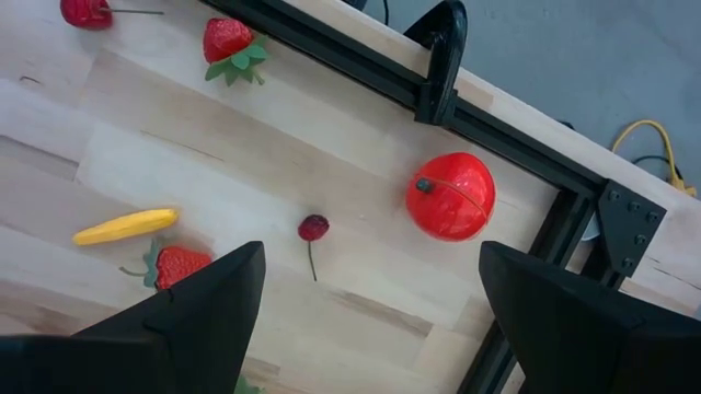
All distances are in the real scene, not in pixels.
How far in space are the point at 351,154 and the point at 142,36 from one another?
153 mm

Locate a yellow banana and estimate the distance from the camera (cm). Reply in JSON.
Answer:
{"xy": [125, 228], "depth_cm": 23.2}

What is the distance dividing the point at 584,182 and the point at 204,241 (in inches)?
11.12

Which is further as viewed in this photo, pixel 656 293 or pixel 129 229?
pixel 656 293

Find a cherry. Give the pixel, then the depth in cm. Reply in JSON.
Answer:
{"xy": [313, 228], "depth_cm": 24.2}

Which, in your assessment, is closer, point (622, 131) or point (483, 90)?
point (483, 90)

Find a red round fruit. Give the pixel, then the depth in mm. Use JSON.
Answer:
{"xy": [450, 196], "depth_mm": 221}

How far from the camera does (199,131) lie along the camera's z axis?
239mm

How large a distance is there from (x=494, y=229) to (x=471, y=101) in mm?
101

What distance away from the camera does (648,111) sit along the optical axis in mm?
1223

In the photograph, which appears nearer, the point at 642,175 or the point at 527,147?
the point at 527,147

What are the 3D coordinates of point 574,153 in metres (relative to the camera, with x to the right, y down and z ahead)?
(0.176, -0.033, 0.277)

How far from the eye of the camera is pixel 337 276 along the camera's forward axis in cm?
26.8

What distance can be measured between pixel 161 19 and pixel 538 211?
0.996 ft

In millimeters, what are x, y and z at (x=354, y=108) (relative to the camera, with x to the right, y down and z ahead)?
(4, -61, 251)

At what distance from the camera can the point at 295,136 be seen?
24.8cm

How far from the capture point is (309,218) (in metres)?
0.244

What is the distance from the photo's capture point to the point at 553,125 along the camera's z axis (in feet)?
0.898

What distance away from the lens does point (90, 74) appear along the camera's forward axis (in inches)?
8.80

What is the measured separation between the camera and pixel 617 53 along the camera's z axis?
46.33 inches
